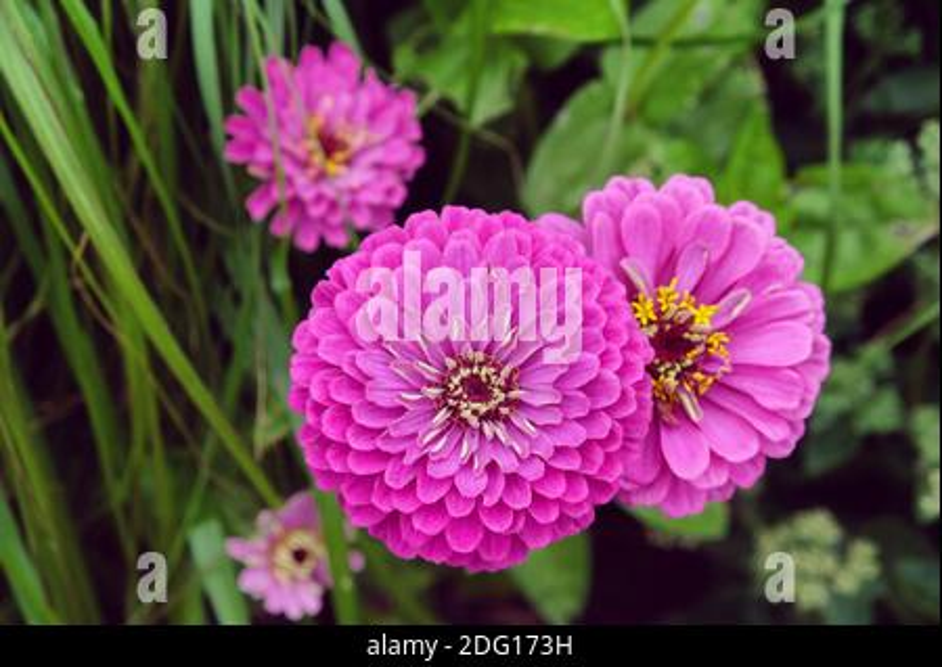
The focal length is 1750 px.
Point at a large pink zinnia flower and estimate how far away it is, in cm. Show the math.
Pixel: (467, 396)
Opposite edges: (292, 379), (647, 412)
Size in pixels = sqrt((647 - 292)^2 + (412 - 379)^2) = 357 px
Actual size ≈ 7.2 cm
Depth = focal length * actual size / size in pixels = 1750 * 7.2 / 357 = 35.3 cm
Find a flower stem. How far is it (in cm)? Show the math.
Pixel: (338, 559)
Opposite edges: (325, 494), (350, 624)
Size in pixels = sqrt((350 - 325)^2 + (624 - 494)^2) = 132 px
Actual size ≈ 3.2 cm
Depth = focal length * actual size / size in pixels = 1750 * 3.2 / 132 = 42.4 cm
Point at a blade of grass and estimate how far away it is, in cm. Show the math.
Pixel: (218, 573)
Opposite edges: (202, 523), (235, 624)
Size in pixels = sqrt((235 - 202)^2 + (624 - 523)^2) = 106 px
Actual size ≈ 2.7 cm
Depth = focal length * actual size / size in pixels = 1750 * 2.7 / 106 = 44.6 cm
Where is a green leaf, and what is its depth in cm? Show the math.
Pixel: (861, 224)
Opposite edges: (786, 235), (936, 210)
Size in pixels = sqrt((936 - 786)^2 + (235 - 210)^2) = 152 px
Actual size ≈ 3.9 cm
Depth = focal length * actual size / size in pixels = 1750 * 3.9 / 152 = 44.9 cm
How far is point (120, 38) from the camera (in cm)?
41.8
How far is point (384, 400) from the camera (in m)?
0.349
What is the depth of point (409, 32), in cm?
47.0
